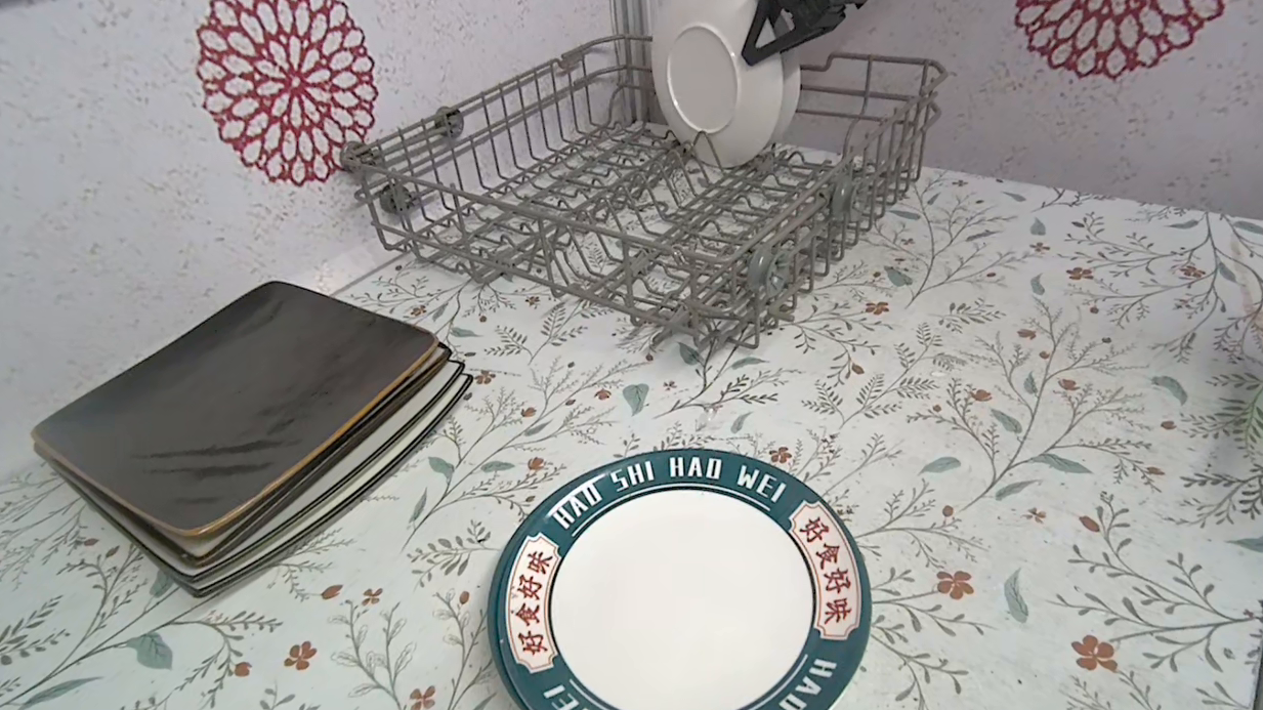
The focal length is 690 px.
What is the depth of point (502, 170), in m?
0.84
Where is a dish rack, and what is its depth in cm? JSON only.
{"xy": [539, 182], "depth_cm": 80.8}
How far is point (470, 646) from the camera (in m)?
0.37
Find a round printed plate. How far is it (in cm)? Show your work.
Location: (682, 584)
Edge pixels: (509, 687), (852, 540)
Size in the image = √((852 − 509)² + (687 − 540)²) = 373 px
Real size ≈ 18.2 cm
Distance = focal length × real size ÷ size in the image = 690 × 18.2 ÷ 373 = 33.7 cm
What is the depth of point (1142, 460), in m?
0.41
